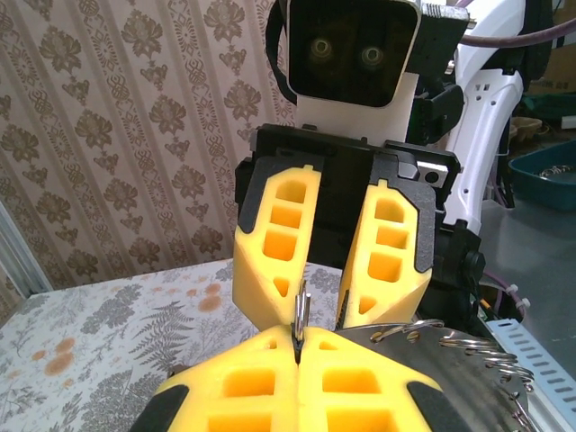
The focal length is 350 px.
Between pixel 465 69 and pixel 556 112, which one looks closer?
pixel 465 69

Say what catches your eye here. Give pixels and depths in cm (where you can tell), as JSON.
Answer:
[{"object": "thin silver keyring", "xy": [301, 310]}, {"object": "teal bin", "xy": [549, 166], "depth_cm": 76.3}, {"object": "flat silver metal plate", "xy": [423, 346], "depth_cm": 9.4}]

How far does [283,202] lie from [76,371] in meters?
0.55

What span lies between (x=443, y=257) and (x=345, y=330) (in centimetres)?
34.4

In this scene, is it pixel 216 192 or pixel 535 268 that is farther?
pixel 216 192

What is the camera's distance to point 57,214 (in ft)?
2.33

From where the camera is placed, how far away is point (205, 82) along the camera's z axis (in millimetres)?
621

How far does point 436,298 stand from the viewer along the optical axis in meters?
0.44

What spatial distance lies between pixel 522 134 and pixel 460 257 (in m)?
0.90

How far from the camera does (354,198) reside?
16.3cm

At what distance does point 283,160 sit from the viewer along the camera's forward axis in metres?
0.14

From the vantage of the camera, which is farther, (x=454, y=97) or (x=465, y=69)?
(x=465, y=69)

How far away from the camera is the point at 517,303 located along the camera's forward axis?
18.77 inches

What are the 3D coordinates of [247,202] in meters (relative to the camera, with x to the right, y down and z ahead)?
(-0.015, -0.005, 0.126)

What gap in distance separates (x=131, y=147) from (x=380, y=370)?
27.28 inches

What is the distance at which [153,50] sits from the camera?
59.2cm

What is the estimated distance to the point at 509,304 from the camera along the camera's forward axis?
0.48 meters

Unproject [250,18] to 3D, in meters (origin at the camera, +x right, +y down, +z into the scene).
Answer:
(-0.068, -0.331, 0.581)
